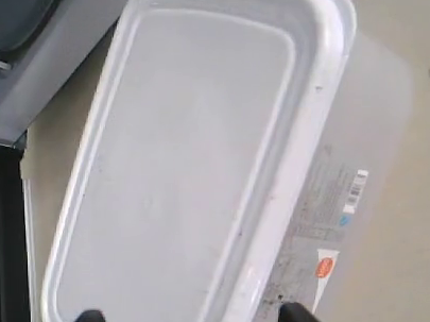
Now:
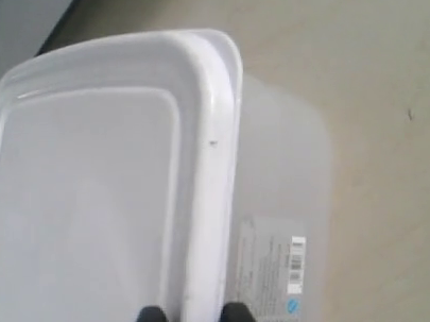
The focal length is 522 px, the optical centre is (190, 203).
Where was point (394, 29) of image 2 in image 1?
[428, 1]
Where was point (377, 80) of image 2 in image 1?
[410, 41]
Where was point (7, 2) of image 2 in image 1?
out of view
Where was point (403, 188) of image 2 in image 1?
[418, 128]
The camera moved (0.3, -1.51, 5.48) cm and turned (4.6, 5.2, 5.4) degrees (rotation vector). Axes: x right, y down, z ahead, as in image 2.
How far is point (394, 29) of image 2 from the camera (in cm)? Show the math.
In image 1: (428, 1)
Lens distortion: small
Without the rotation = (428, 1) rotated by (-4.6, -5.2, -5.4) degrees = (351, 36)
Disparity in x = 351 - 394 = -43 px
Pixels from centre = 351 - 190 = 161 px
Depth = (focal length × move right - pixels from centre × move ahead) / disparity = (522 × 0.3 - 161 × 5.48) / (-43) = (156.6 - 882.28) / (-43) = -725.68 / (-43) = 16.9 cm
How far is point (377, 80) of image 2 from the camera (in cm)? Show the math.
In image 1: (410, 41)
Lens distortion: small
Without the rotation = (410, 41) rotated by (-4.6, -5.2, -5.4) degrees = (339, 74)
Disparity in x = 339 - 377 = -38 px
Pixels from centre = 339 - 190 = 149 px
Depth = (focal length × move right - pixels from centre × move ahead) / disparity = (522 × 0.3 - 149 × 5.48) / (-38) = (156.6 - 816.52) / (-38) = -659.92 / (-38) = 17.4 cm
